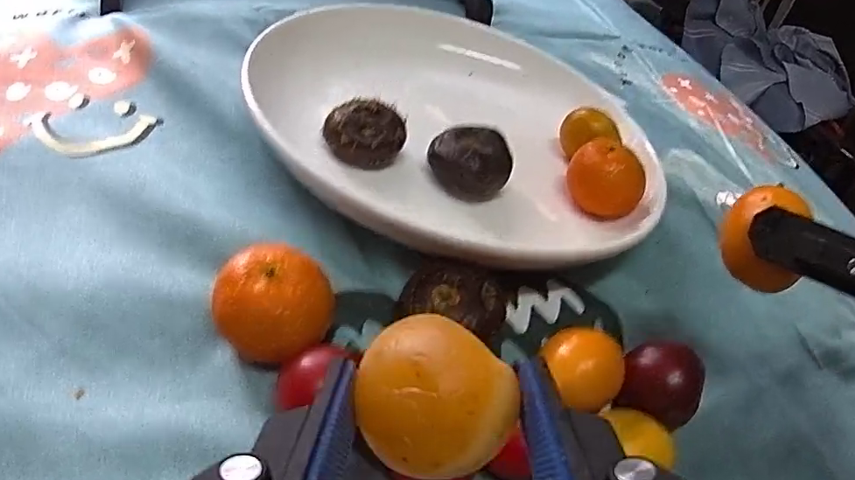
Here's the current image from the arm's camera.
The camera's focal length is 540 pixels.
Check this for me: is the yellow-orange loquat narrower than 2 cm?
no
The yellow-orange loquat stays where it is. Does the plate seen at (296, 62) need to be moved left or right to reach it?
right
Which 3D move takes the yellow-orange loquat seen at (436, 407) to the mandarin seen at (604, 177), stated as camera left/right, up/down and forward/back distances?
right by 9.1 cm, then up by 6.5 cm, then forward by 17.5 cm
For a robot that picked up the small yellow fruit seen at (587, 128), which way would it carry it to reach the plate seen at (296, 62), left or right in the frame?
left
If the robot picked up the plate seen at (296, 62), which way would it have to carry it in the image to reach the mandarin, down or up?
down
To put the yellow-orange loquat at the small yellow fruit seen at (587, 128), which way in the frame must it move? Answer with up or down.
up
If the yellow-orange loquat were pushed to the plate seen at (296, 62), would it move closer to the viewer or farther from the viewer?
farther
